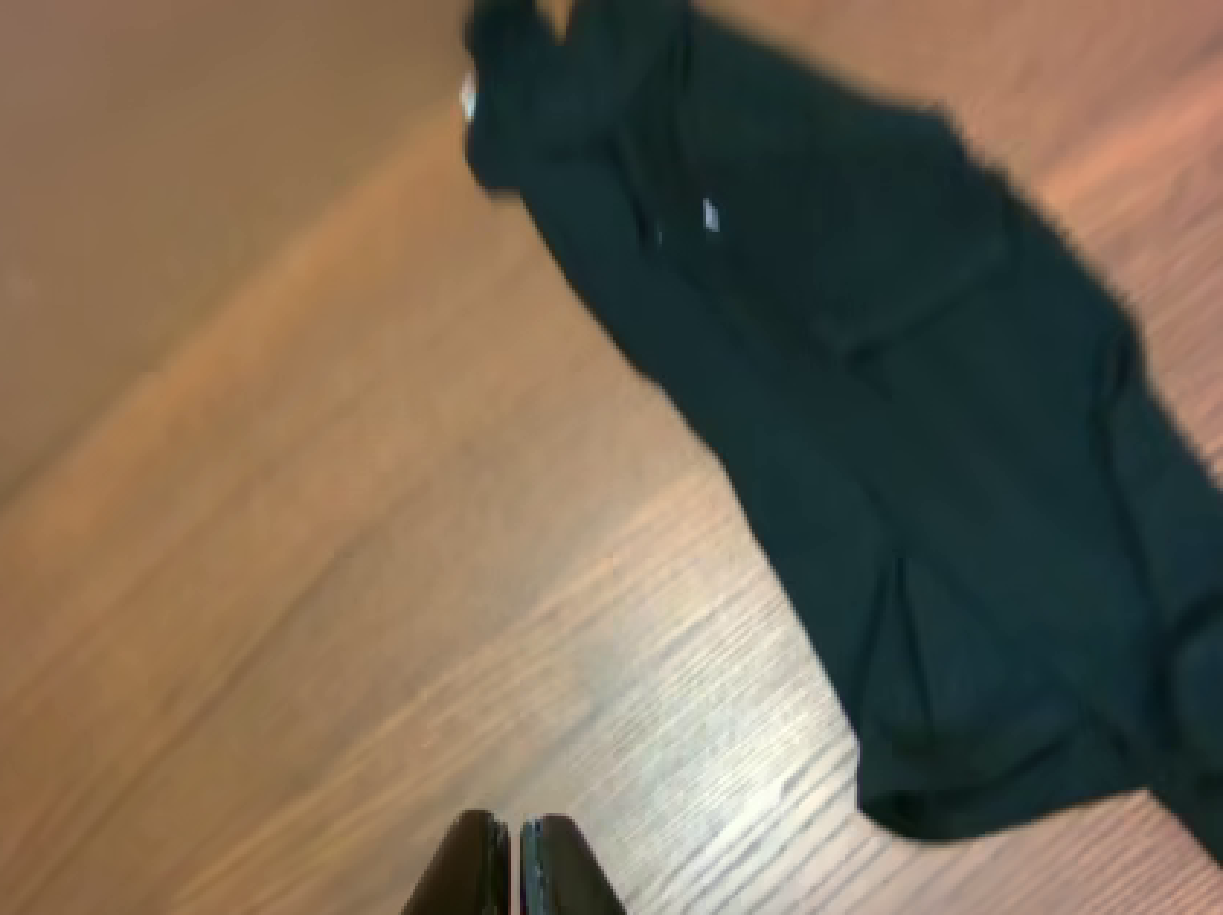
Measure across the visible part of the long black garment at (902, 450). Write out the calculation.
True span: about 22.2 cm
Endpoints: (776, 567), (1090, 277)
Apparent span = sqrt((1090 - 776)^2 + (567 - 277)^2) = 427 px
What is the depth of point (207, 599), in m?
0.662
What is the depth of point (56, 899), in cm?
63.2
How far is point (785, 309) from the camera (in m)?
0.537
